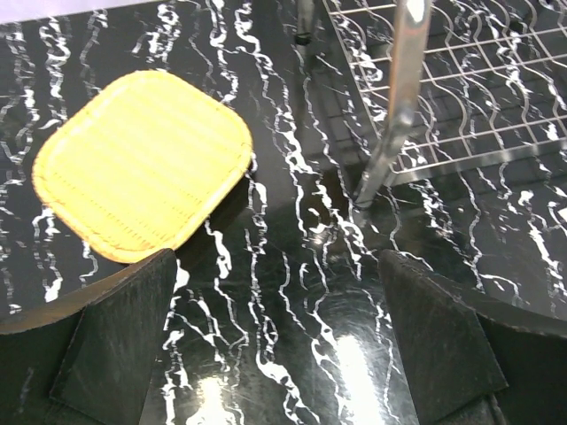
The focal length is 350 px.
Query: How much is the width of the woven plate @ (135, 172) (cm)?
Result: around 20.0 centimeters
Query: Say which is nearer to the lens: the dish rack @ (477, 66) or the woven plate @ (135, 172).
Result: the woven plate
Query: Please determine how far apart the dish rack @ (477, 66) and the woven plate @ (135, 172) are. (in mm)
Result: around 462 millimeters
